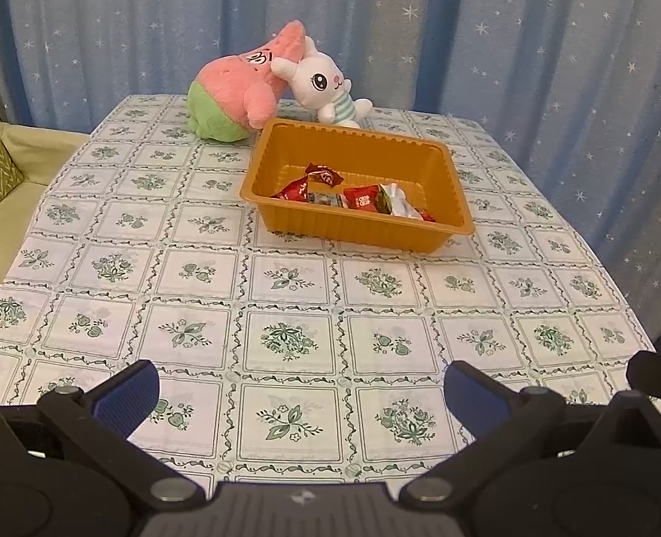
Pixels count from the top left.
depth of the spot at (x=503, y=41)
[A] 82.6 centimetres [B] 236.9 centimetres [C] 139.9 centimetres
A

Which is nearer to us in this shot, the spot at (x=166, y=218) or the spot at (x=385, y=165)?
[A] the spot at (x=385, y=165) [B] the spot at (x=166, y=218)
B

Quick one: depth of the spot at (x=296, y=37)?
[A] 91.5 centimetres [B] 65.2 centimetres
B

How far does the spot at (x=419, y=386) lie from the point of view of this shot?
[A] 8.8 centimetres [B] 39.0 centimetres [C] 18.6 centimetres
B

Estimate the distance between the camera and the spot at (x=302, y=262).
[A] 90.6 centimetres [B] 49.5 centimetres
B

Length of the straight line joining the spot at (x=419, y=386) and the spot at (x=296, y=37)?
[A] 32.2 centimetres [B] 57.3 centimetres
B

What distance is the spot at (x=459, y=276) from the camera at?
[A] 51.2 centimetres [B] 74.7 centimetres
A

